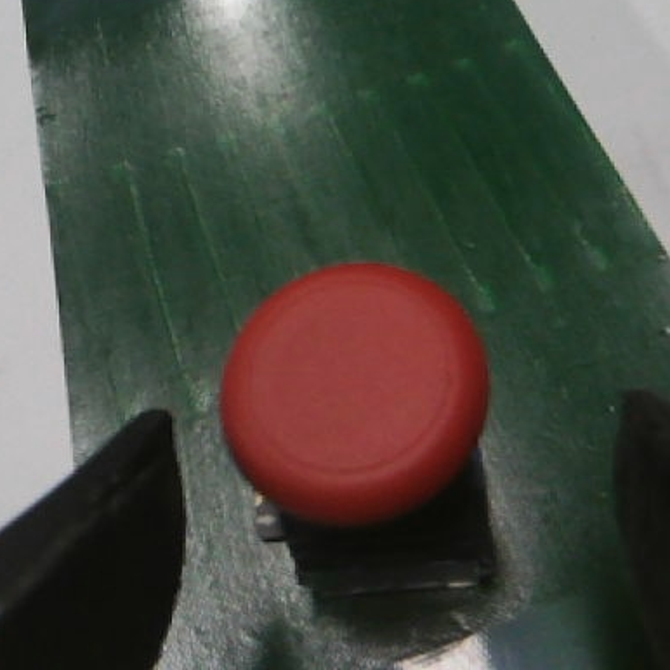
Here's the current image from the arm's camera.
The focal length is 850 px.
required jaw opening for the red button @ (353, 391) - 3.4 centimetres
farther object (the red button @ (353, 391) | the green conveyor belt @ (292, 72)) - the green conveyor belt
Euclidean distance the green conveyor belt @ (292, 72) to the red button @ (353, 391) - 16.1 centimetres
